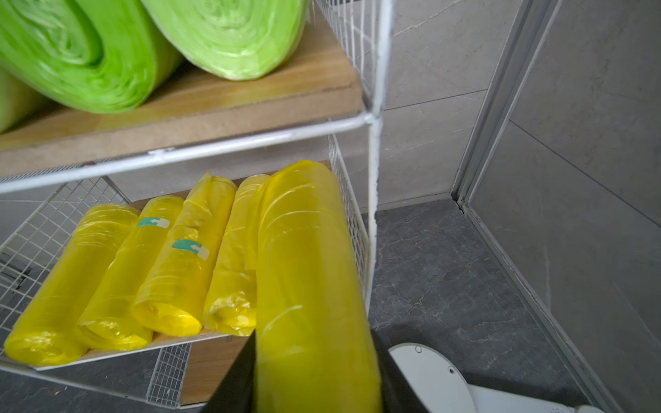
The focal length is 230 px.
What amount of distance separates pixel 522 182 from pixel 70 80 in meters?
0.584

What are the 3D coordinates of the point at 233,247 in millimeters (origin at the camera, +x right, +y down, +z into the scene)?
(-66, 30, 181)

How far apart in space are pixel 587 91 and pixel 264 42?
18.08 inches

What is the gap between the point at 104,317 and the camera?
6.41 inches

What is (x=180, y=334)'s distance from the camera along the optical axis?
0.188 metres

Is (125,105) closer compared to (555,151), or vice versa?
(125,105)

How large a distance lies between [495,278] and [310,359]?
502 mm

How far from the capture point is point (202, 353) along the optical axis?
1.340 ft

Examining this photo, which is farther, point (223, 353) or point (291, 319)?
point (223, 353)

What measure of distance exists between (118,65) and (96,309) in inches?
6.83

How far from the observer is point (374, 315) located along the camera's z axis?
42.0cm

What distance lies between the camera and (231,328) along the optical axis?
184 mm

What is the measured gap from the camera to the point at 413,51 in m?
0.376

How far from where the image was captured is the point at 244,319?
18.4cm

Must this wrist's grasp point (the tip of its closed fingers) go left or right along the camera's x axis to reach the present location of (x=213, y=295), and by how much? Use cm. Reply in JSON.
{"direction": "left", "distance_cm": 7.2}

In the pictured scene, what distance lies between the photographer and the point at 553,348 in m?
0.354

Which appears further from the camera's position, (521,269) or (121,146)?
(521,269)

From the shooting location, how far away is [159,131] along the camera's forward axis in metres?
0.072

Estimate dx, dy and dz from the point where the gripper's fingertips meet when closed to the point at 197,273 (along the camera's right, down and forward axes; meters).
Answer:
(-0.096, -0.002, 0.087)

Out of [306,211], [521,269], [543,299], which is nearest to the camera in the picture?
[306,211]

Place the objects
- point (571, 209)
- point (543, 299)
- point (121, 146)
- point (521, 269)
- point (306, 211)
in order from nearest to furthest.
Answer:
point (121, 146) → point (306, 211) → point (571, 209) → point (543, 299) → point (521, 269)

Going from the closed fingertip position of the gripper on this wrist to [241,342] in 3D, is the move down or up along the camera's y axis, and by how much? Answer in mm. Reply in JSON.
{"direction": "down", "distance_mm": 173}

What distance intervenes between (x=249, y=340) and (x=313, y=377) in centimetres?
3.0

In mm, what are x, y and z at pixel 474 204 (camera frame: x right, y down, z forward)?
(379, -5, 560)

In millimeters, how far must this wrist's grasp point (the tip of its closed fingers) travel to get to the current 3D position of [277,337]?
26

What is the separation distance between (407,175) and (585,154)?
0.273 m

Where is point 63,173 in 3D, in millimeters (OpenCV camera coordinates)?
(-84, -10, 76)
